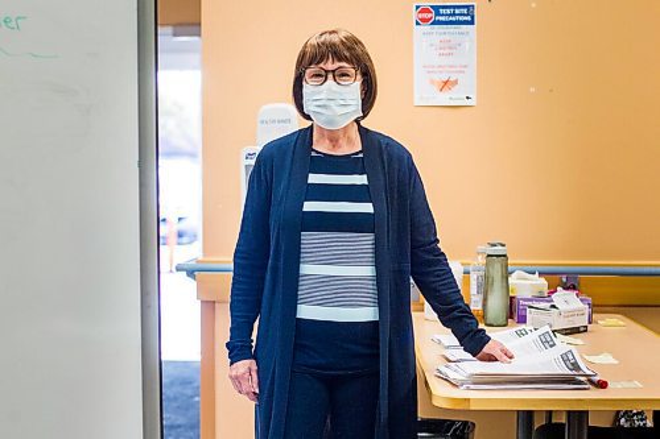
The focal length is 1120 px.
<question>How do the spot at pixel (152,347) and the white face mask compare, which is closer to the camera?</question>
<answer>spot at pixel (152,347)</answer>
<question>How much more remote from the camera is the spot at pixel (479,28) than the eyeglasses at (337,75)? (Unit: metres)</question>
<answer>0.62</answer>
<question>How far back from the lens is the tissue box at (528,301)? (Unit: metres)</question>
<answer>3.12</answer>
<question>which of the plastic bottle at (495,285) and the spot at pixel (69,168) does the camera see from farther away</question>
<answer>plastic bottle at (495,285)</answer>
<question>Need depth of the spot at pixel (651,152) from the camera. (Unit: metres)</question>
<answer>3.39</answer>
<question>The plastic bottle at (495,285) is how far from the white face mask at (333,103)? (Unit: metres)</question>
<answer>0.76</answer>
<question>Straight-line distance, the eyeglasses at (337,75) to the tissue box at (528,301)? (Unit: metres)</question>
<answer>0.87</answer>
